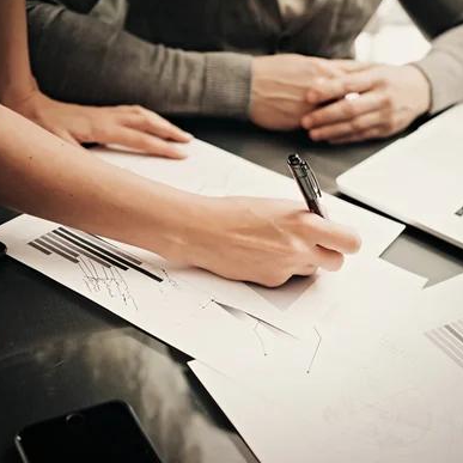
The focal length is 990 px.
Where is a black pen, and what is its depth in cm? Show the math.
Location: (306, 184)
Endpoints: (292, 154), (324, 218)
Apparent size = sqrt((324 - 292)**2 + (218 - 154)**2) = 72 px
True size ~ 5.8 cm
Distance = focal length * true size / apparent size = 990 * 5.8 / 72 = 79.8 cm
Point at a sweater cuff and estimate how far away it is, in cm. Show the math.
Location: (227, 85)
Endpoints: (225, 116), (229, 53)
Apparent size = sqrt((229 - 225)**2 + (116 - 53)**2) = 63 px
True size ~ 6.5 cm
Distance = focal length * true size / apparent size = 990 * 6.5 / 63 = 102.1 cm
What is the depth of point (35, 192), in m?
0.793
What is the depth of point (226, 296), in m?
0.794
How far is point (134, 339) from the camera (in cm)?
75.3
